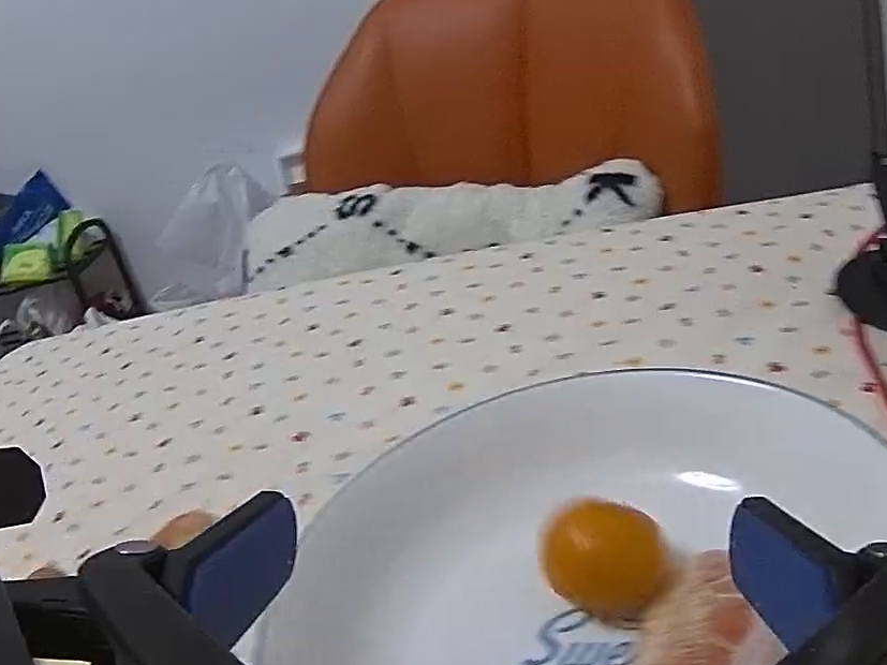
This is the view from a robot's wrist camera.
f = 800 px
<question>What gripper opening do I need for the small orange? No need to be exact.</question>
<answer>4 cm</answer>
